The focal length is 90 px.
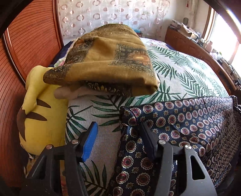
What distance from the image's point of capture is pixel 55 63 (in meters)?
0.527

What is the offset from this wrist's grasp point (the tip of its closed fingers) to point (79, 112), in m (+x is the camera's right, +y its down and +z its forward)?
(-0.058, -0.018, 0.001)

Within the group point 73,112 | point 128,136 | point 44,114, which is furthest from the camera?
point 44,114

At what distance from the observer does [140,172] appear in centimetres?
8.0

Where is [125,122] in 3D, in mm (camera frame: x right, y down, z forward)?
(9, 25, 108)

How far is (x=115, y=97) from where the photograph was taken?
14.9 cm

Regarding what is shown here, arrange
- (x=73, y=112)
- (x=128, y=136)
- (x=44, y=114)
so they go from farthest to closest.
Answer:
(x=44, y=114)
(x=73, y=112)
(x=128, y=136)

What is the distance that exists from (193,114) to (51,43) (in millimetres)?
1083

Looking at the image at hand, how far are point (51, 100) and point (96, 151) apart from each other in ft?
0.891

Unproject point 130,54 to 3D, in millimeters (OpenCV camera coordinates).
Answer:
(22, -83, 149)

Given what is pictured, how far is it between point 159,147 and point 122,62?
0.389 ft

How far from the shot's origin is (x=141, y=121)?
0.108m

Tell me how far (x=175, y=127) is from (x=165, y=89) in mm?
78

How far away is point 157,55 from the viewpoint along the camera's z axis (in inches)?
9.53

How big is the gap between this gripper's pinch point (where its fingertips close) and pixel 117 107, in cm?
2.8

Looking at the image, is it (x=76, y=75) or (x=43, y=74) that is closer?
(x=76, y=75)

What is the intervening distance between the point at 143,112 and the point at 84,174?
11.0 centimetres

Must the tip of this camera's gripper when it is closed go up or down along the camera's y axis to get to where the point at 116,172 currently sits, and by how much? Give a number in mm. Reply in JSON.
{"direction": "down", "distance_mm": 47}

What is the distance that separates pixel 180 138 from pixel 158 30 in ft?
7.441

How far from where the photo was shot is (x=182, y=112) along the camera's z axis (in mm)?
121

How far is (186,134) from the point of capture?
10.8cm

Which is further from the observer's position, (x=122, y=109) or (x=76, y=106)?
(x=76, y=106)

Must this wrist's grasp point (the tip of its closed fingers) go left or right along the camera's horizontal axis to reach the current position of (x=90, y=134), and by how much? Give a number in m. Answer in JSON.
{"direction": "left", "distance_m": 0.027}

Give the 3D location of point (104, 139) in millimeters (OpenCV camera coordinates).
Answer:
(-17, 48, 112)

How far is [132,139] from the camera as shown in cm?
9.9

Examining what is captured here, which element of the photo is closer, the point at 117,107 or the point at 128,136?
the point at 128,136

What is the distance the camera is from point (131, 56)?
143 millimetres
